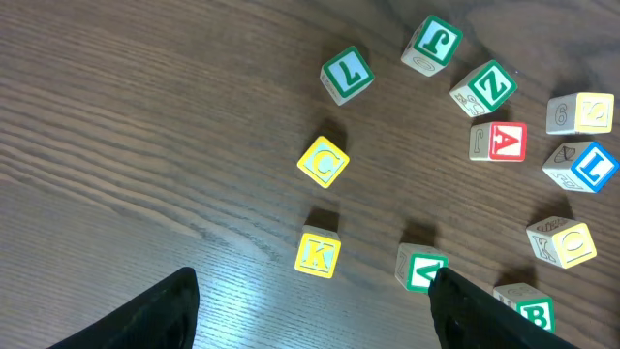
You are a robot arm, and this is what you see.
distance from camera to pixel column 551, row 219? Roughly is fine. About 27 cm from the camera.
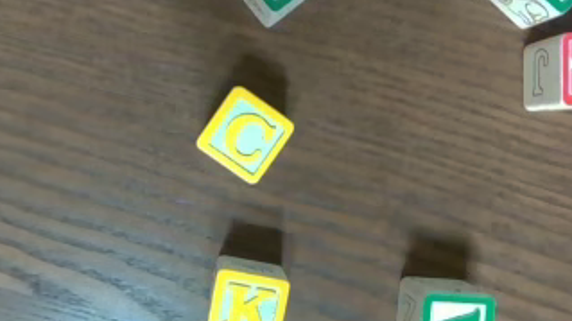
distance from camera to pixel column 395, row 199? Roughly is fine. About 27 cm from the camera.
